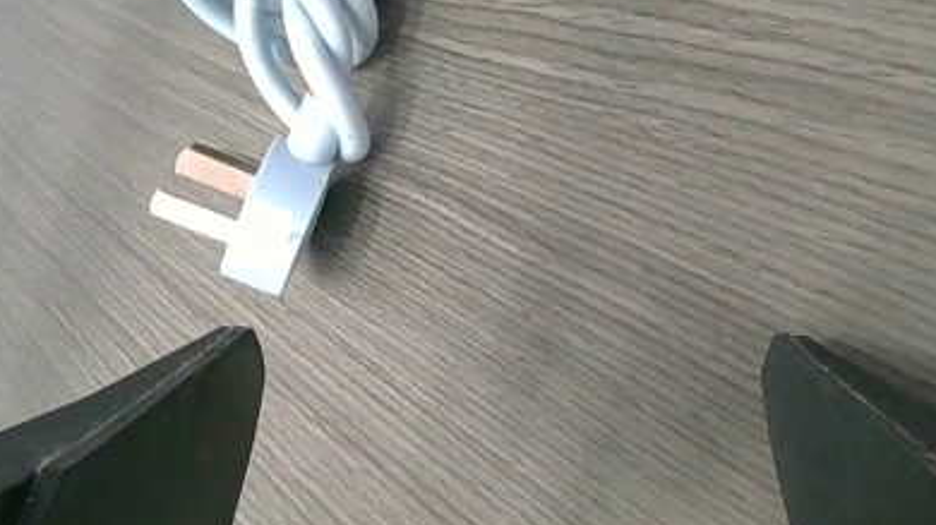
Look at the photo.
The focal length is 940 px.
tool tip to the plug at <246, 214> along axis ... 0.061 metres
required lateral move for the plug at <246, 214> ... left
